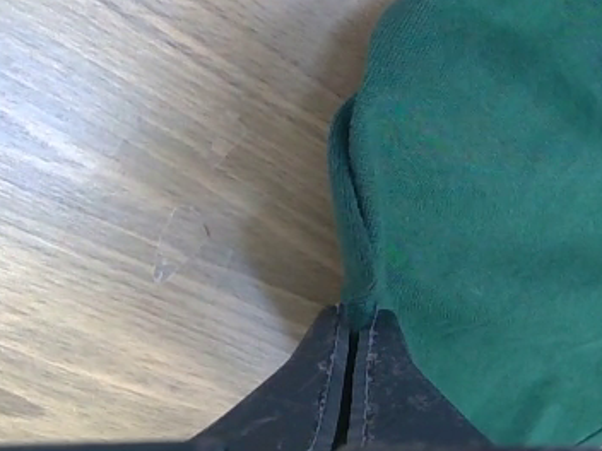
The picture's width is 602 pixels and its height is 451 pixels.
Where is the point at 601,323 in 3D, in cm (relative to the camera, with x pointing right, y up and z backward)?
(9.6, -3.1, -20.2)

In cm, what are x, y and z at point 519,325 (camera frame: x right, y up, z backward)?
(6.7, -3.1, -19.9)

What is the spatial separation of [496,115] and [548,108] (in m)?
0.015

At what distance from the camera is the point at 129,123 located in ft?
0.584

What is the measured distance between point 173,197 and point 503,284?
9.7 cm

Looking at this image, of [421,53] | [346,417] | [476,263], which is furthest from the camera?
[476,263]

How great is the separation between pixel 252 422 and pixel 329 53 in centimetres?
11.7

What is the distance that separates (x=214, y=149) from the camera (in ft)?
0.600

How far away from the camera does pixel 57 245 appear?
18.7 cm

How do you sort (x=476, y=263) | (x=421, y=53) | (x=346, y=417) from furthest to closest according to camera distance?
(x=476, y=263) > (x=421, y=53) > (x=346, y=417)

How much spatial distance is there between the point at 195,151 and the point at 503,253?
9.1 cm

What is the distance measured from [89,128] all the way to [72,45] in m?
0.021

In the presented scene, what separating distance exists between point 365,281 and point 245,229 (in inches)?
1.59

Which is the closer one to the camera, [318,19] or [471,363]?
[318,19]

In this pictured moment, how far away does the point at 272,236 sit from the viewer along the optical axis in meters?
0.194

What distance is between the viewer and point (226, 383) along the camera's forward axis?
0.686 feet

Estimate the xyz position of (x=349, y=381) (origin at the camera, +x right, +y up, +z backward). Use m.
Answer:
(0.007, -0.023, -0.099)

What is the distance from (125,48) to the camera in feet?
0.562

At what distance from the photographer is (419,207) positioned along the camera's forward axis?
18.3 cm

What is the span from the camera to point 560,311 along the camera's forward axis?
0.651ft

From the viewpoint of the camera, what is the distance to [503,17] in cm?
16.7

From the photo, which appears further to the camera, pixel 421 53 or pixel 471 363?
pixel 471 363

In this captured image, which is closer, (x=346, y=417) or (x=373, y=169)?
(x=346, y=417)
